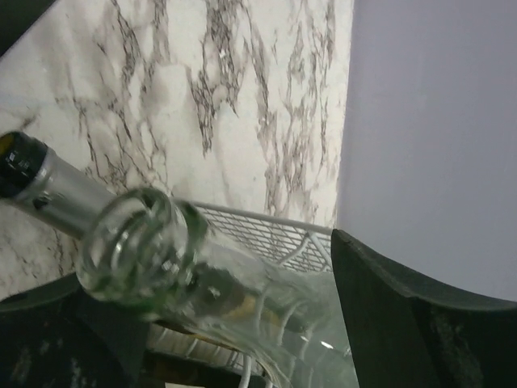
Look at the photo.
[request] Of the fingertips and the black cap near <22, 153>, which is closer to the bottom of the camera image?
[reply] The fingertips.
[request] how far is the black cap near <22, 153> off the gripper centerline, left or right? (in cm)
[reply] Left by 8.9 cm.
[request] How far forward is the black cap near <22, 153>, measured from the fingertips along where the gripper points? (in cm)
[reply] 1.2 cm.
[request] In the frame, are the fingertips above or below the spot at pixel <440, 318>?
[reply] Above.
